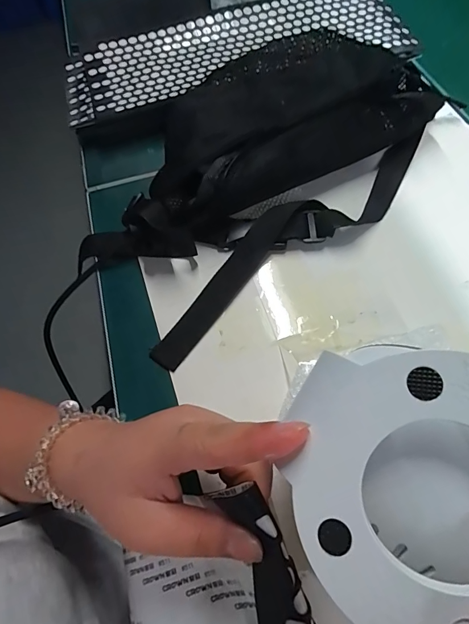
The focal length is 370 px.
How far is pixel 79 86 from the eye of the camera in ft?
1.371

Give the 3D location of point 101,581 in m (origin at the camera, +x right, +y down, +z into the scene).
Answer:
(-0.107, 0.215, 0.297)

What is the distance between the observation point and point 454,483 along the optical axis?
12.6 centimetres

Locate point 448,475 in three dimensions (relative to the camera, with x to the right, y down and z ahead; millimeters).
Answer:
(73, 56, 126)

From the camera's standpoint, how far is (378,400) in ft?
0.413

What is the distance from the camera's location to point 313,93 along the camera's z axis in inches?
13.12

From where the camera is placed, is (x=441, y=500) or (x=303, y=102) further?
(x=303, y=102)

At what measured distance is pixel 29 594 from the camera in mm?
209

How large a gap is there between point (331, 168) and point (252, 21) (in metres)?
0.233

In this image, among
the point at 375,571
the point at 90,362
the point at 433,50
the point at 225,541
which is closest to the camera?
the point at 375,571

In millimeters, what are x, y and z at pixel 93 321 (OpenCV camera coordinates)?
(-157, 11, 414)

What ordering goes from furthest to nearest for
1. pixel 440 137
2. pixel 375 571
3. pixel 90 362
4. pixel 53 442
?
pixel 90 362 → pixel 440 137 → pixel 53 442 → pixel 375 571

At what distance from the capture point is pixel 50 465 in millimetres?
213

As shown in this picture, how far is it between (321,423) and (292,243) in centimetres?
20.5

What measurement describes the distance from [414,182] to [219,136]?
0.599ft

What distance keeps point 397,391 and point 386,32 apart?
0.470 m

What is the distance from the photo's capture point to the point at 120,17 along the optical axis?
1.928 ft

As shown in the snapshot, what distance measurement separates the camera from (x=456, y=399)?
11.8 centimetres

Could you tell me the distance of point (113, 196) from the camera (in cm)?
38.2

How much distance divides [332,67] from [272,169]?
11.5 centimetres

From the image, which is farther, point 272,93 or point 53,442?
point 272,93

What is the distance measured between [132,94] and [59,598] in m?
0.440

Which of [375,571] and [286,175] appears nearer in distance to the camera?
[375,571]
